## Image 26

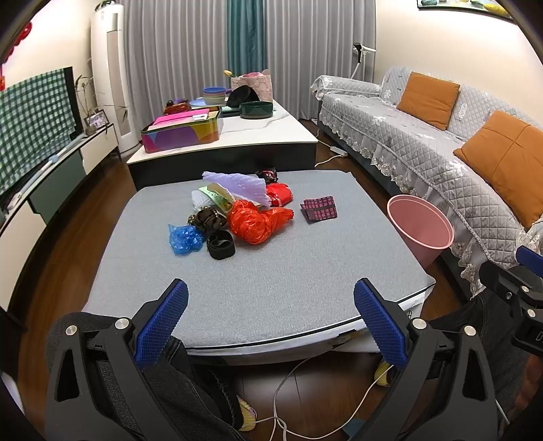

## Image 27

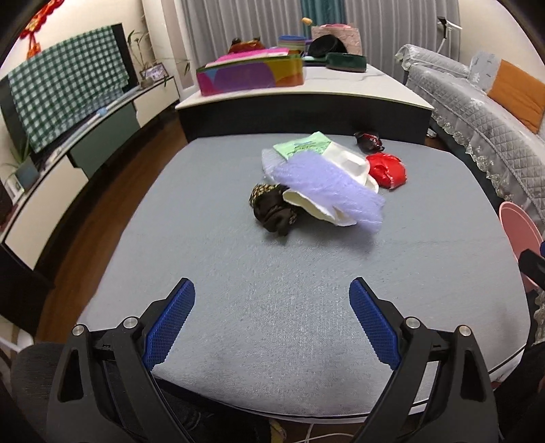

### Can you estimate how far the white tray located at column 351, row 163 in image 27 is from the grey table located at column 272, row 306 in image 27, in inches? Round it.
8

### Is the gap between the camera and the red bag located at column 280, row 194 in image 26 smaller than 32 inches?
yes

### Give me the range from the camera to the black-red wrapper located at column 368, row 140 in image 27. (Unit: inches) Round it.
14

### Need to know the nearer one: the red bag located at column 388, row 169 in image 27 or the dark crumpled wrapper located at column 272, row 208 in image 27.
dark crumpled wrapper

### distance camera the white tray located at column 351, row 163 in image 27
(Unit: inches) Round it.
11

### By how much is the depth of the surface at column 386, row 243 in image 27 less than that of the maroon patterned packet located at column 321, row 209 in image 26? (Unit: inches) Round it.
9

